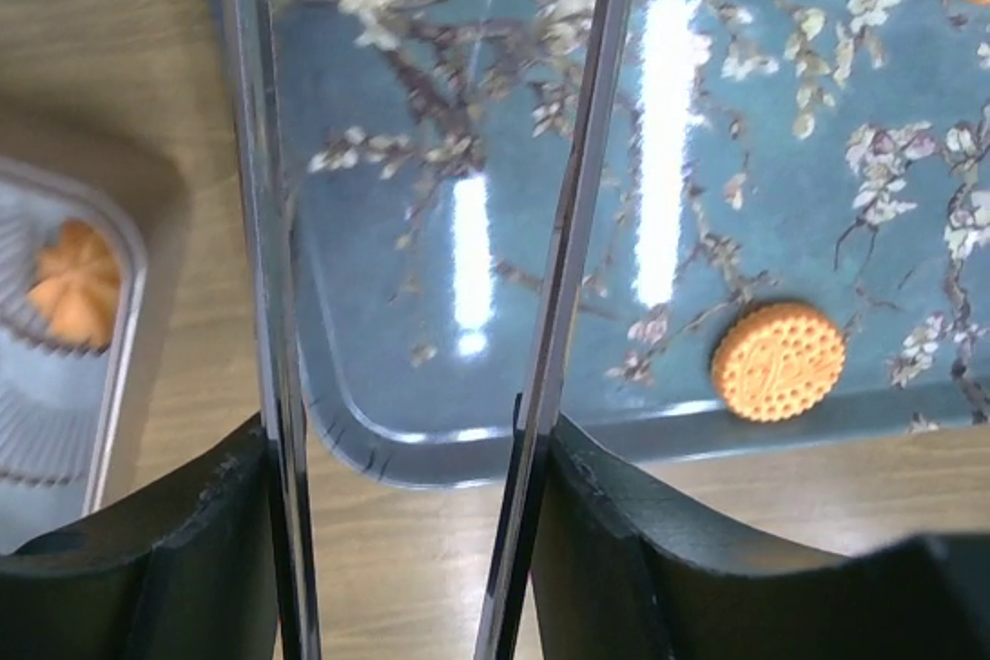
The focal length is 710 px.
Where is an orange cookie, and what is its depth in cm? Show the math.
Pixel: (778, 361)
Edge pixels: (730, 409), (824, 316)
Size in pixels = √((824 − 730)² + (409 − 316)²) = 132 px
True size ≈ 4.8 cm
Depth = focal length × true size / size in pixels = 710 × 4.8 / 132 = 25.8 cm
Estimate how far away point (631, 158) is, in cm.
23.9
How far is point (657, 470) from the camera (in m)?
0.306
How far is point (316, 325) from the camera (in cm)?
26.3
